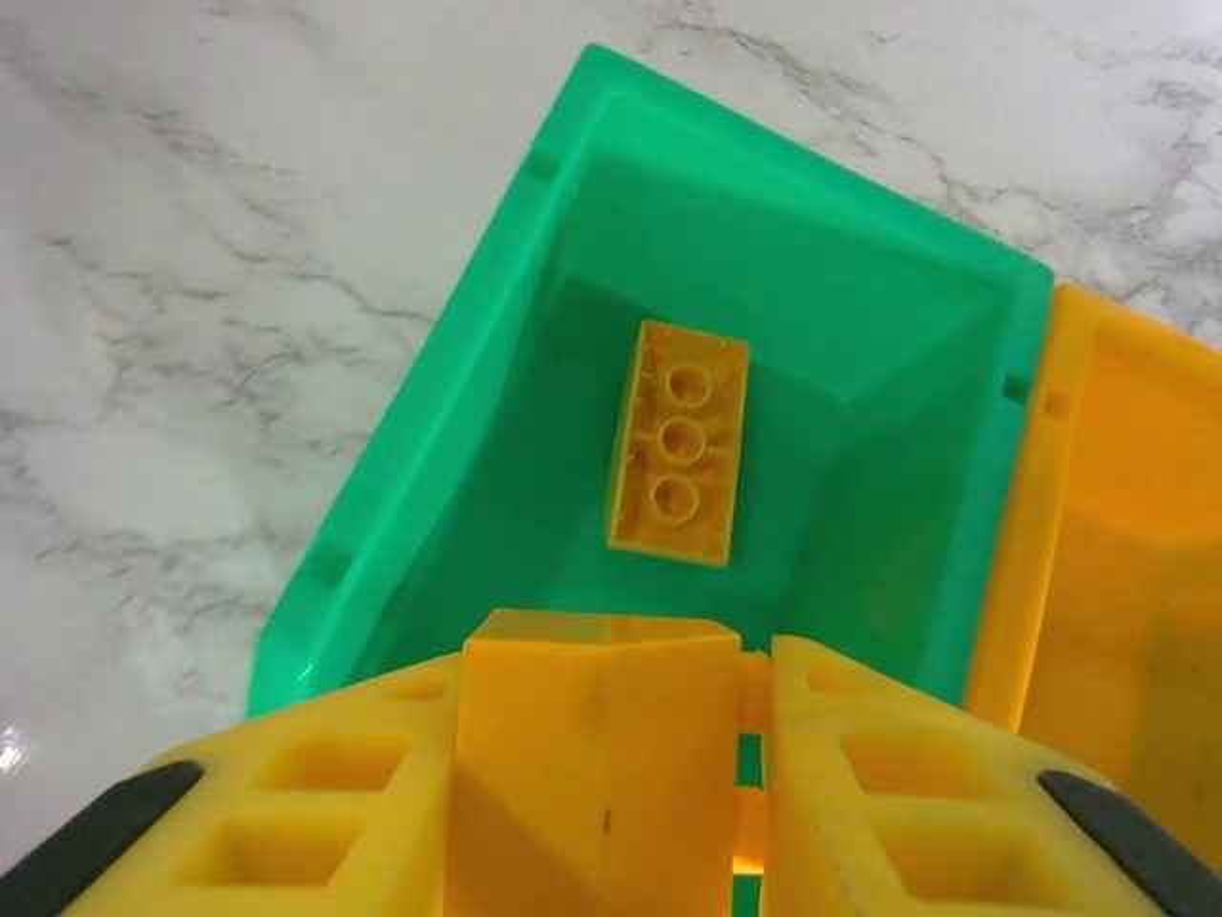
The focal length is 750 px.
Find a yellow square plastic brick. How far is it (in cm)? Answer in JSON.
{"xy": [680, 425], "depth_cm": 20.3}
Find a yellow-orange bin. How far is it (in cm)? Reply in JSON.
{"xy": [1096, 663], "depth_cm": 23.1}
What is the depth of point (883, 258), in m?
0.174
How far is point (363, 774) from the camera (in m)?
0.072
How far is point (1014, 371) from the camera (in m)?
0.162
